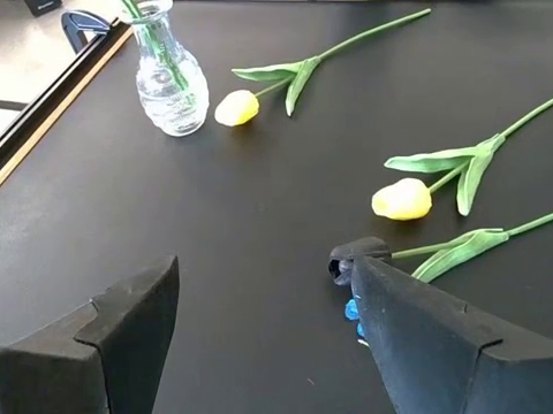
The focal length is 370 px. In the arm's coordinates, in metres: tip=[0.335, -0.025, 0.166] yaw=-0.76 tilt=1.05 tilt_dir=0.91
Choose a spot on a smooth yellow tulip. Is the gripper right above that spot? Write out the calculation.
Smooth yellow tulip: pixel (401, 201)
Spot straight below the gripper: (296, 406)
Gap right in the image ~ 0.095 m
Gap up in the image ~ 0.133 m
Image right, in the arm's axes = (cos(yaw), sin(yaw)) = (cos(-0.76), sin(-0.76)) = (0.725, -0.689)
Image up, in the arm's axes = (-sin(yaw), cos(yaw)) = (0.689, 0.725)
Move = gap right * image right + gap up * image up = 0.095 * (0.725, -0.689) + 0.133 * (0.689, 0.725) = (0.161, 0.031) m
Goal = tip + move = (0.335, -0.025) + (0.161, 0.031) = (0.496, 0.006) m
Distance to move = sqrt(0.161**2 + 0.031**2) = 0.164 m
Lined up (within 0.02 m)? 0.164 >= 0.02, so no
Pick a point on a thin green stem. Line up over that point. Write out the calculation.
Thin green stem: pixel (516, 230)
Spot straight below the gripper: (296, 406)
Gap right in the image ~ 0.179 m
Gap up in the image ~ 0.114 m
Image right, in the arm's axes = (cos(yaw), sin(yaw)) = (cos(-0.76), sin(-0.76)) = (0.725, -0.689)
Image up, in the arm's axes = (-sin(yaw), cos(yaw)) = (0.689, 0.725)
Move = gap right * image right + gap up * image up = 0.179 * (0.725, -0.689) + 0.114 * (0.689, 0.725) = (0.208, -0.041) m
Goal = tip + move = (0.335, -0.025) + (0.208, -0.041) = (0.543, -0.066) m
Distance to move = sqrt(0.208**2 + (-0.041)**2) = 0.212 m
Already lined up (within 0.02 m)? 0.212 >= 0.02, so no
